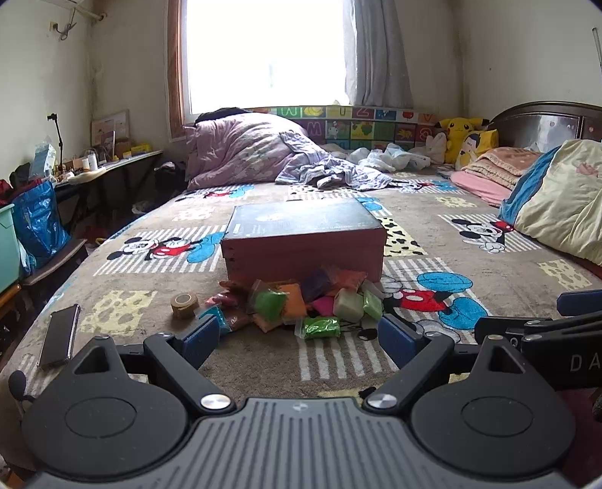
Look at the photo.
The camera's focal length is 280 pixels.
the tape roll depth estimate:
442 millimeters
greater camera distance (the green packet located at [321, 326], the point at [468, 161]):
The point at [468, 161]
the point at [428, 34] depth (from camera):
1616 millimeters
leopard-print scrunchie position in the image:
Leopard-print scrunchie not visible
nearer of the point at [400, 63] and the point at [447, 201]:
The point at [447, 201]
